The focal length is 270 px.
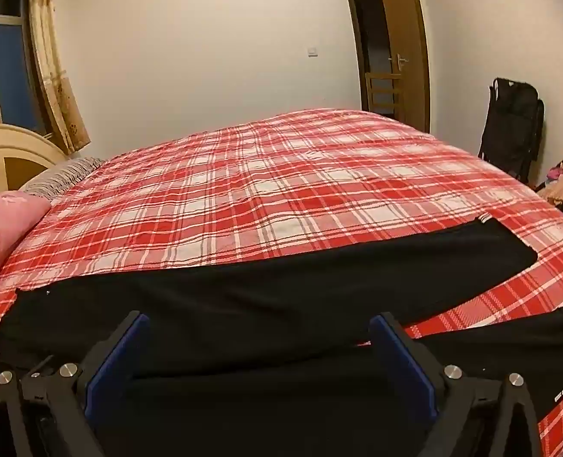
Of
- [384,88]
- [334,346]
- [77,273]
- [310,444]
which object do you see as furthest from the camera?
[384,88]

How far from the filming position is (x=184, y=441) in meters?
0.152

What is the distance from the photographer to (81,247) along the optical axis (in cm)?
45.1

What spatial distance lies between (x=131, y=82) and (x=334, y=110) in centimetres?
162.6

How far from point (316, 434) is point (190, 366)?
13.4 centimetres

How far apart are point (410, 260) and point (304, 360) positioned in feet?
0.640

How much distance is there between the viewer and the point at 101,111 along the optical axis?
1679mm

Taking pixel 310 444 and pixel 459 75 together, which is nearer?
pixel 310 444

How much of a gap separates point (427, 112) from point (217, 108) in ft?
7.248

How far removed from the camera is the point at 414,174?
0.548 metres

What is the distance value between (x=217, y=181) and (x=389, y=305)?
51.8 cm

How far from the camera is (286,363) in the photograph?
218 millimetres

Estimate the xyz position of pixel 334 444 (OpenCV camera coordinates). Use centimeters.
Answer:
(4.5, 16.4, 15.0)

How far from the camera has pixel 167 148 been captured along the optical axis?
44.39 inches

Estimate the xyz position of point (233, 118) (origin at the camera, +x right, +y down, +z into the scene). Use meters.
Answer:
(-0.387, -0.920, 2.045)

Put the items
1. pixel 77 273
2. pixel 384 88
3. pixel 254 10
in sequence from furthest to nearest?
pixel 384 88 → pixel 254 10 → pixel 77 273

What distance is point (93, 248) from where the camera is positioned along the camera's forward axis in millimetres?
443

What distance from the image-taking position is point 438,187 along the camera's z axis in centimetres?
48.8

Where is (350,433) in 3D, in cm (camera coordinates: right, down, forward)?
(5.8, 15.8, 15.5)

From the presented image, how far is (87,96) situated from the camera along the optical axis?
5.164ft

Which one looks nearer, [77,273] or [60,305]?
[60,305]

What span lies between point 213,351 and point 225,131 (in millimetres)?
1186
